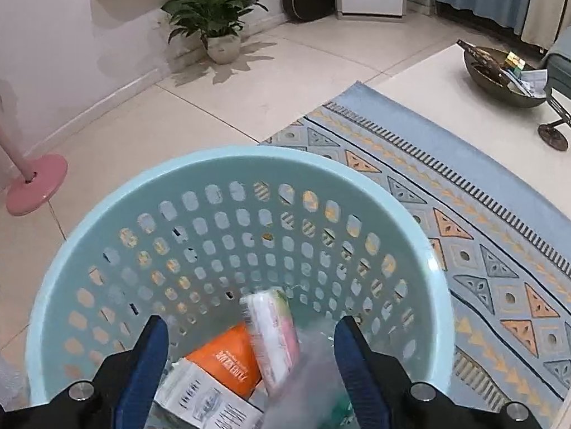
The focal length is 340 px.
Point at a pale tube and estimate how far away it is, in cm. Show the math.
Location: (272, 331)
Opposite edges: (252, 346), (296, 334)
Size in the image = √((296 − 252)² + (346 − 334)²) = 46 px
Physical size ≈ 4.4 cm
Depth = focal length × physical size / size in the image = 340 × 4.4 / 46 = 32.5 cm
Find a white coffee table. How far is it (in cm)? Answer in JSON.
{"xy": [529, 131], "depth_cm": 56.9}
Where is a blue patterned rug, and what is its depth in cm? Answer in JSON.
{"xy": [478, 214], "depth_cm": 47.6}
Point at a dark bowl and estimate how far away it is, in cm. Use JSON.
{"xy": [506, 74], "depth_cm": 59.4}
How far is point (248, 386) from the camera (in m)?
0.328
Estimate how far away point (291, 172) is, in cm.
24.8
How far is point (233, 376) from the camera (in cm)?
32.5
